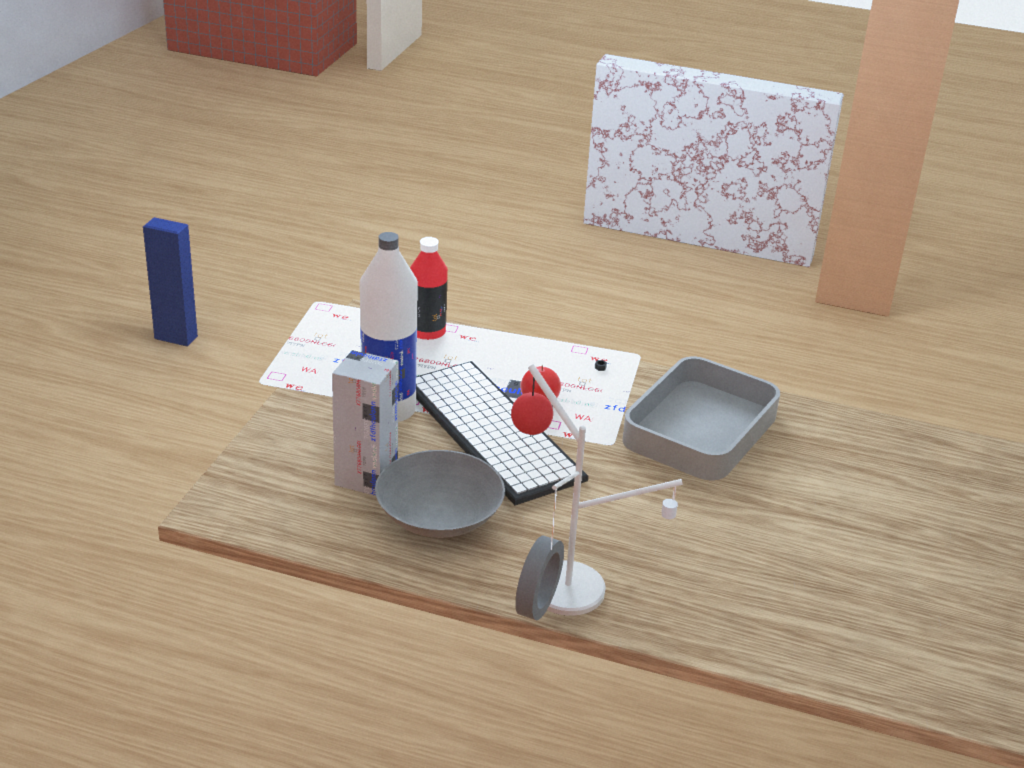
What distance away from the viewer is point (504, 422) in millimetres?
2298

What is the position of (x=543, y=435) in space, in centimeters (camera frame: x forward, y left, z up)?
(226.9, -4.9, -8.1)

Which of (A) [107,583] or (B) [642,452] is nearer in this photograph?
(B) [642,452]

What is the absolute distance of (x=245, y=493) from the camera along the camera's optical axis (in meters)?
2.141

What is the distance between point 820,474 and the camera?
2248mm

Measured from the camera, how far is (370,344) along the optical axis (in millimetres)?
2233

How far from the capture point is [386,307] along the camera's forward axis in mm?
2187

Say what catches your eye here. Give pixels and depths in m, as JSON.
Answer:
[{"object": "tray", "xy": [701, 417], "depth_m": 2.357}, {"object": "box", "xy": [364, 419], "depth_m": 2.080}]

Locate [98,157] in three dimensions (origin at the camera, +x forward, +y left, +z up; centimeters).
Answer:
(476.7, 135.9, 74.4)

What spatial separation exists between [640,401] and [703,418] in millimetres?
121

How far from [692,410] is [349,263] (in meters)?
2.076

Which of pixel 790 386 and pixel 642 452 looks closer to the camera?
pixel 642 452

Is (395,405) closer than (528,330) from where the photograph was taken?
Yes

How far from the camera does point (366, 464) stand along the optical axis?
2124 mm

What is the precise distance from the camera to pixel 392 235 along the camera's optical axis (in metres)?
2.173

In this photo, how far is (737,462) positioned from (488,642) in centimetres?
91.4

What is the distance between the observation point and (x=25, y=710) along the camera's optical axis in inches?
108.68

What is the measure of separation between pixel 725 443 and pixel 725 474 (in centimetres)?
8.4
